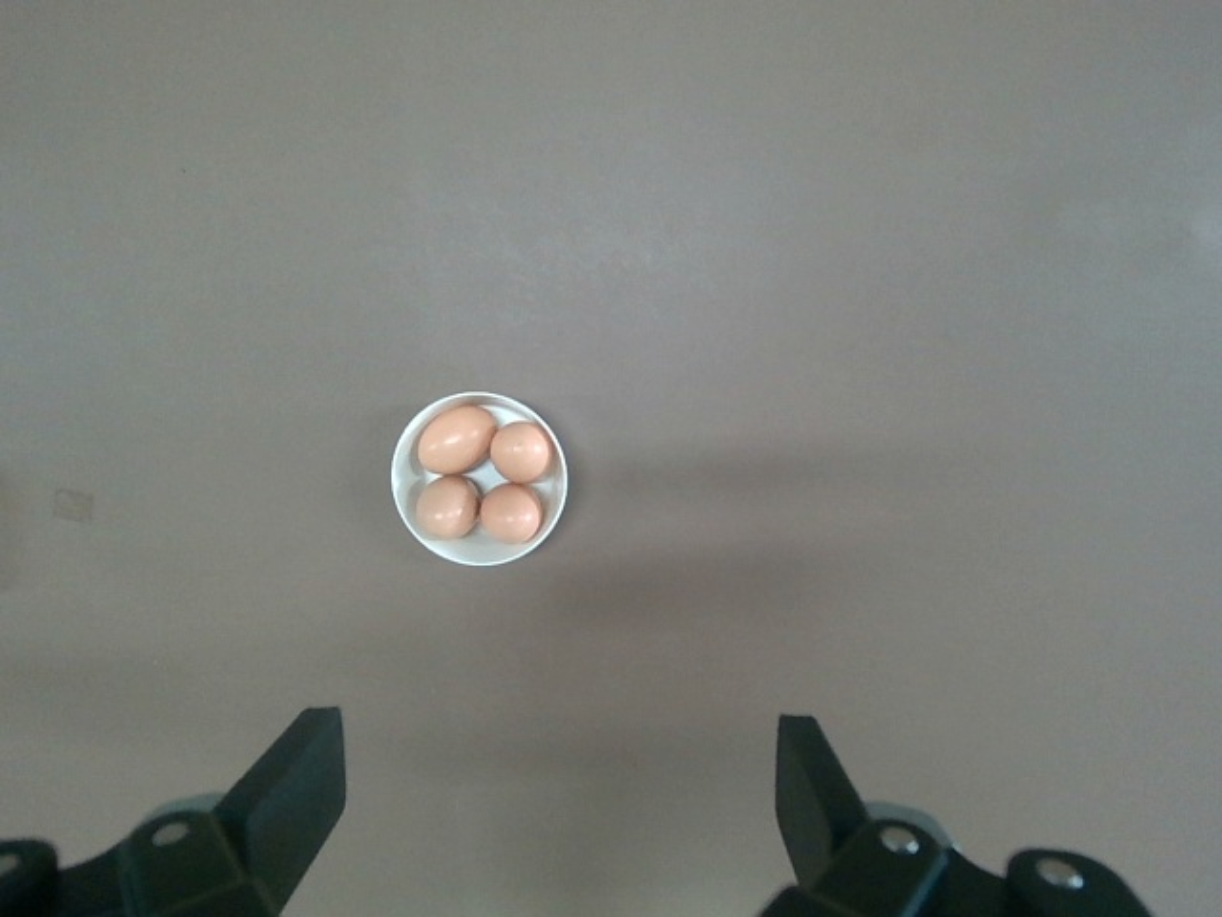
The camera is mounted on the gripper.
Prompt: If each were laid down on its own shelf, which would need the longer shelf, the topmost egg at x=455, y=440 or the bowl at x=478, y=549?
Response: the bowl

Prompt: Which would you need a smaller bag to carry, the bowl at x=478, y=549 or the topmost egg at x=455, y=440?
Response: the topmost egg

